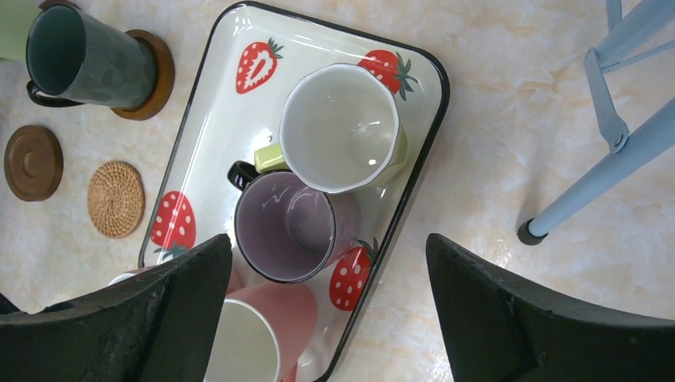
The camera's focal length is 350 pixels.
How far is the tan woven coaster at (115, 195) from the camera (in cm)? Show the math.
Physical size: about 9.7 cm
Opposite edges: (115, 161), (115, 237)
Apparent size = 237 - 161 = 76 px
Distance from the camera = focal length * physical size / apparent size = 350 * 9.7 / 76 = 44.7 cm
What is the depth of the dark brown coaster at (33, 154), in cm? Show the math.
Physical size: about 10.6 cm
Opposite edges: (33, 126), (33, 200)
Apparent size = 200 - 126 = 74 px
Distance from the camera = focal length * physical size / apparent size = 350 * 10.6 / 74 = 50.1 cm
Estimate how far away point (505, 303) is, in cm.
8.1
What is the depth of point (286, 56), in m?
0.36
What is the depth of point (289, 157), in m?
0.23
